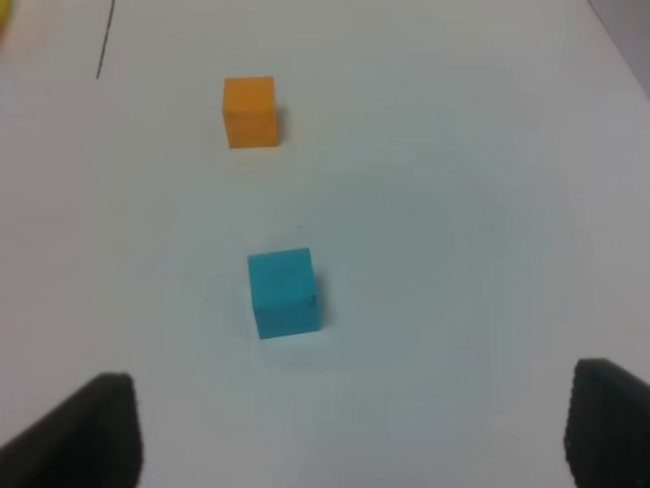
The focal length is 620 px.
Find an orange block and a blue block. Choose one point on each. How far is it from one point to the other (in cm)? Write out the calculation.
Orange block: at (249, 97), depth ≈ 48.2 cm
Blue block: at (282, 280), depth ≈ 36.4 cm
Gap in the image plane ≈ 14.0 cm
Depth gap = 48.2 - 36.4 = 11.8 cm
Distance = √(gap in the image plane² + depth gap²) = √(14.0² + 11.8²) = 18.3 cm
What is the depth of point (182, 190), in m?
0.473
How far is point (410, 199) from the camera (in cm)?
47.1
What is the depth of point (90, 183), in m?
0.476
